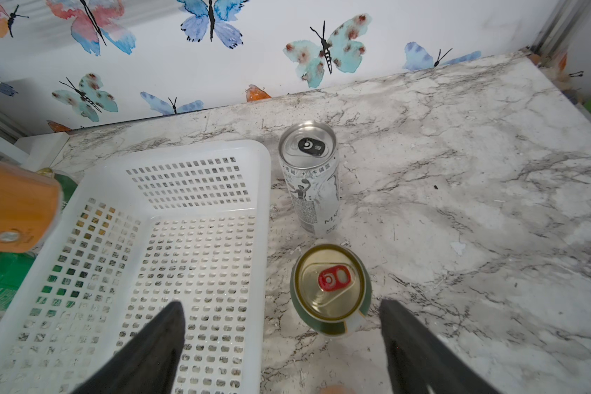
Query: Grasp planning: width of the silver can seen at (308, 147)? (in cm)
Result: Close to 4.8 cm.
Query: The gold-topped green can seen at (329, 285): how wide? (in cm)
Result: Roughly 6.0 cm.
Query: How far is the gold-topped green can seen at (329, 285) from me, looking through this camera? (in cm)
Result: It's 17.8 cm away.
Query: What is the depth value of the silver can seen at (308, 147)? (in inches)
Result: I'd say 8.3 in.
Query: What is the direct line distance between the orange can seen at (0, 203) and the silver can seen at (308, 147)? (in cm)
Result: About 23.6 cm, straight-line.
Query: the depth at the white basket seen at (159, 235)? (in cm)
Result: It's 36.5 cm away.
